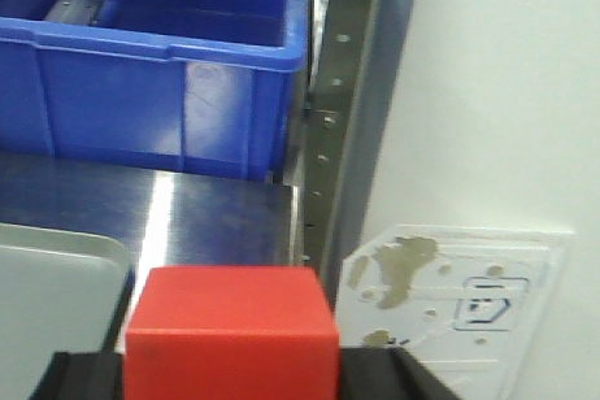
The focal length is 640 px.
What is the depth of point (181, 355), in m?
0.098
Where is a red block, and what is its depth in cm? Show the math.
Location: (231, 361)
Endpoints: (125, 391), (335, 393)
Span in the image = sqrt((335 - 125)^2 + (393 - 391)^2) = 210 px
Real span ≈ 3.3 cm
Distance = focal length * real span / span in the image = 640 * 3.3 / 210 = 10.1 cm
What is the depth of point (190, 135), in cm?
62.0
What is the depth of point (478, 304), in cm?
93.6
